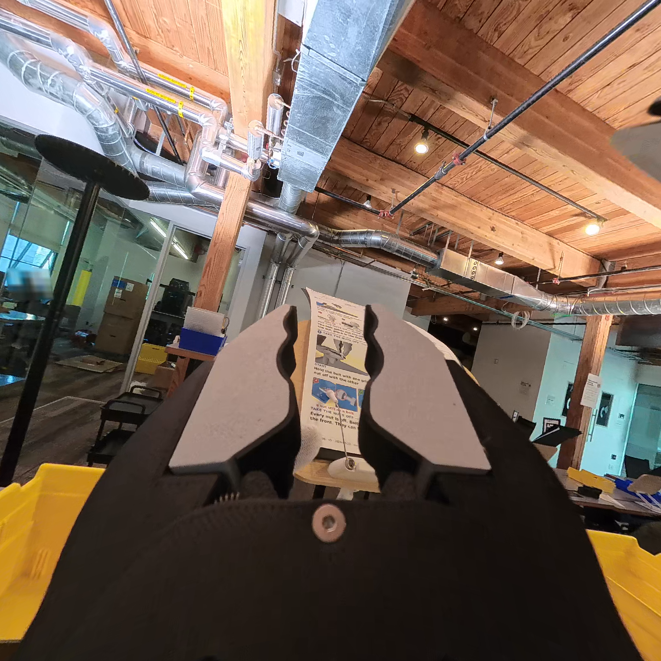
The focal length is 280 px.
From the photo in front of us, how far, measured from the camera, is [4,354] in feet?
10.063

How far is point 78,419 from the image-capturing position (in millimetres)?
2860

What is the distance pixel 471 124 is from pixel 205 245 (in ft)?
11.615

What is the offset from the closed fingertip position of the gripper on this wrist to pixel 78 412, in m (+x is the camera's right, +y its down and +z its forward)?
(-2.738, 0.905, 2.868)

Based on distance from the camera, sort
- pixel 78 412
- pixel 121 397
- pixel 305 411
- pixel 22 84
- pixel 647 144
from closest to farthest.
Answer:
pixel 647 144, pixel 305 411, pixel 121 397, pixel 22 84, pixel 78 412

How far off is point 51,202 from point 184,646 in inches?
203.59

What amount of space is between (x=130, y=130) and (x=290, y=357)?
11.996ft

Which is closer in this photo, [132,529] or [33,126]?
[132,529]

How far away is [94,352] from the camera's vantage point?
15.998 feet

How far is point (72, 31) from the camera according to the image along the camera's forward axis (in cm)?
211.7

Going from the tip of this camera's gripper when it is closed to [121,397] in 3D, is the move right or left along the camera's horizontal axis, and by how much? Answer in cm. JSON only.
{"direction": "left", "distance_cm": 143.8}

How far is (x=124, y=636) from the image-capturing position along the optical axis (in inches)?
1.48

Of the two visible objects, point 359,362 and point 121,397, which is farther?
point 121,397

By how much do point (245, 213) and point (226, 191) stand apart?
289mm

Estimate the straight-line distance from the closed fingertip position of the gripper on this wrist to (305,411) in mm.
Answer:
208

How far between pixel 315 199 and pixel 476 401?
427.0 cm

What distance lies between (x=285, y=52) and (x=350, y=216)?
7.112ft

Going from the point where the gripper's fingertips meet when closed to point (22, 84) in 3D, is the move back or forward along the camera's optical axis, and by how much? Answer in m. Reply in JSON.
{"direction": "forward", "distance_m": 1.913}

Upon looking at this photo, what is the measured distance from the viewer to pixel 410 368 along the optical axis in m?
0.088

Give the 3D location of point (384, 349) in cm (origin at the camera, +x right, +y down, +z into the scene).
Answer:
(1.9, 0.7, 9.6)

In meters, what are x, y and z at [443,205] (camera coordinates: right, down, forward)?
(1.257, -1.399, 3.092)

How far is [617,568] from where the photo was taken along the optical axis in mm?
471

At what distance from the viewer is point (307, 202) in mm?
3879

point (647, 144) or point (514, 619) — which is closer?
point (514, 619)

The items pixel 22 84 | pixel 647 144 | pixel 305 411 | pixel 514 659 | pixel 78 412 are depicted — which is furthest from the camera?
pixel 78 412

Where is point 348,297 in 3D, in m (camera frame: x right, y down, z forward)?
(0.321, -0.580, 4.839)

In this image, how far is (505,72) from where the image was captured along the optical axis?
1755 millimetres
